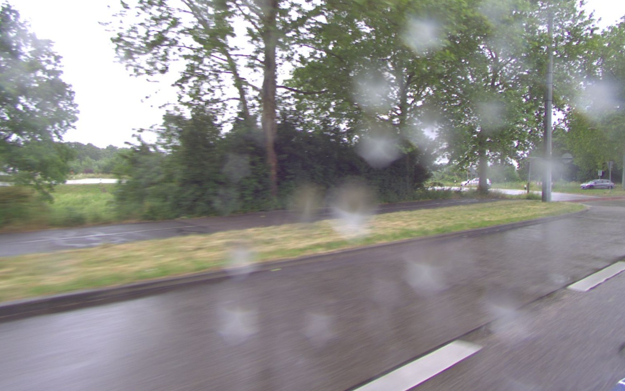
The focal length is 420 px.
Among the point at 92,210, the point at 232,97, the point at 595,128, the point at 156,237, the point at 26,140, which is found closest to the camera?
the point at 156,237

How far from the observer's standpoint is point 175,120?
1415cm

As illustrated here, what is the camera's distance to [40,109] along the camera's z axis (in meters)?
41.1

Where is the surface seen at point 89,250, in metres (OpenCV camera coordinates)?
(-4.05, 0.96, 7.49)

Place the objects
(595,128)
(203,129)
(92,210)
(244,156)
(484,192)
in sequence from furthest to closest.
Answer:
(595,128), (484,192), (244,156), (203,129), (92,210)

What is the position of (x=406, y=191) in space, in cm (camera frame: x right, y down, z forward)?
(558, -23, 2507)

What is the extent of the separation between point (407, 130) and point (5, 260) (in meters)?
17.2

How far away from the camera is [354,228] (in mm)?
10940

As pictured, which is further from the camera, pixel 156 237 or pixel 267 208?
pixel 267 208

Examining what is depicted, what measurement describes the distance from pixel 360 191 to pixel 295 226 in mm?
9979

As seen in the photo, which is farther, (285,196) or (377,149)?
(377,149)

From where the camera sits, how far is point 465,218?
1378 centimetres

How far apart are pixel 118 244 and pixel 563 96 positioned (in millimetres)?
34782

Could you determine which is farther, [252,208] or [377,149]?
[377,149]

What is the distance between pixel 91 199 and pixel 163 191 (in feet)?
7.85

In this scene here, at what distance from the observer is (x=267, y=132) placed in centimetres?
1619

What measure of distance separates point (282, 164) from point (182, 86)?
22.0 ft

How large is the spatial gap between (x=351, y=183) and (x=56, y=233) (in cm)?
1336

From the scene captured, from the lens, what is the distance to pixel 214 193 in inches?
576

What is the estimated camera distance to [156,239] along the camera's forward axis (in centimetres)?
898

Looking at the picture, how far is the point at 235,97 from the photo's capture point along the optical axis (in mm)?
17526

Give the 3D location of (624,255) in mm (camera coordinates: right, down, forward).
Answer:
(5982, 1105, 8331)

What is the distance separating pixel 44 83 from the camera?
34.2 m
